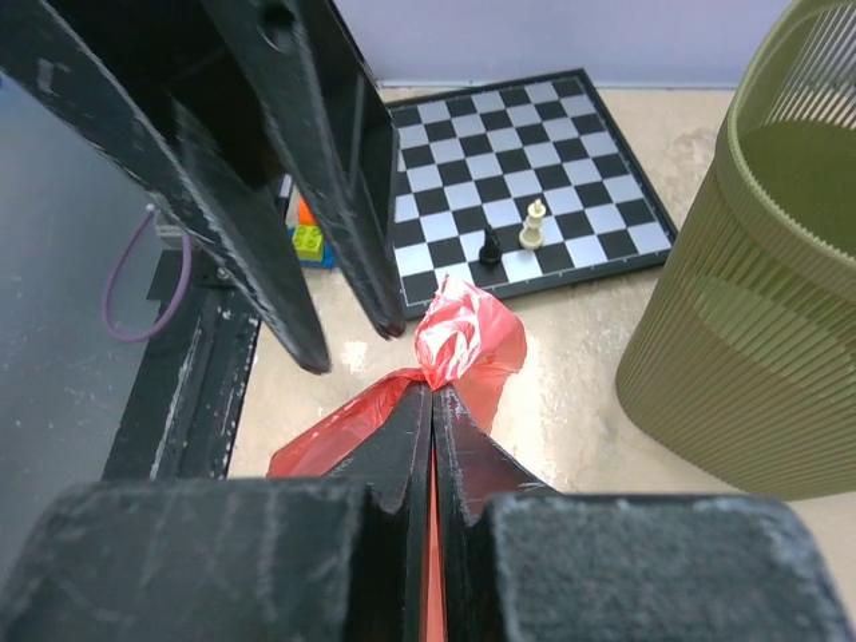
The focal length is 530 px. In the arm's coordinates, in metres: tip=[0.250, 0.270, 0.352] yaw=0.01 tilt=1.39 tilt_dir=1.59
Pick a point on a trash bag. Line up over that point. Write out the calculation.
Trash bag: at (471, 340)
Where the gripper would land: (433, 392)
Gap right in the image ≈ 0.010 m
Gap up in the image ≈ 0.010 m
Image right, in the arm's axes = (cos(yaw), sin(yaw)) = (cos(0.01), sin(0.01)) = (1.000, 0.010)
Image up, in the arm's axes = (-sin(yaw), cos(yaw)) = (-0.010, 1.000)
Move = gap right × image right + gap up × image up = 0.010 × (1.000, 0.010) + 0.010 × (-0.010, 1.000) = (0.010, 0.010) m
Target = tip + move = (0.250, 0.270) + (0.010, 0.010) = (0.260, 0.280) m
Length of the move = √(0.010² + 0.010²) = 0.014 m
Lined up before moving (within 0.02 m)? 0.014 < 0.02, so yes
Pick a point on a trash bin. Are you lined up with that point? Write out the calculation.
Trash bin: at (738, 367)
Where the gripper would land: (433, 392)
Gap right in the image ≈ 0.179 m
Gap up in the image ≈ 0.077 m
Image right, in the arm's axes = (cos(yaw), sin(yaw)) = (cos(0.01), sin(0.01)) = (1.000, 0.010)
Image up, in the arm's axes = (-sin(yaw), cos(yaw)) = (-0.010, 1.000)
Move = gap right × image right + gap up × image up = 0.179 × (1.000, 0.010) + 0.077 × (-0.010, 1.000) = (0.178, 0.079) m
Target = tip + move = (0.250, 0.270) + (0.178, 0.079) = (0.428, 0.349) m
Length of the move = √(0.178² + 0.079²) = 0.195 m
Lined up (within 0.02 m)? 0.195 ≥ 0.02, so no
